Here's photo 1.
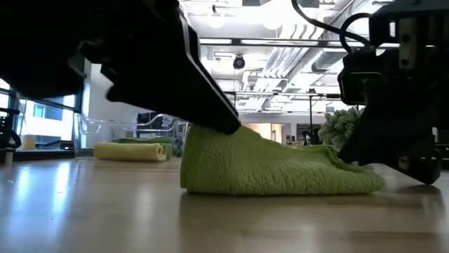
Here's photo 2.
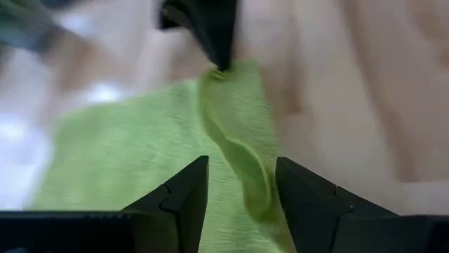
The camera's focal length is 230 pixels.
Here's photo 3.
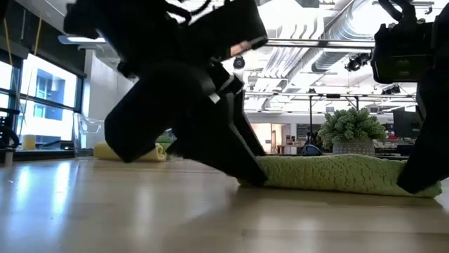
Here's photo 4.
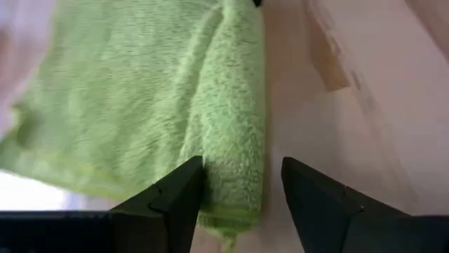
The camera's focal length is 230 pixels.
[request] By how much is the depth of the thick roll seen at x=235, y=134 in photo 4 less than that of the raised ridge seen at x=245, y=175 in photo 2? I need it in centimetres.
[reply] 5.5
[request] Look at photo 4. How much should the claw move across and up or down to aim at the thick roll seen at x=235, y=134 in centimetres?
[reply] left 0.6 / up 1.9
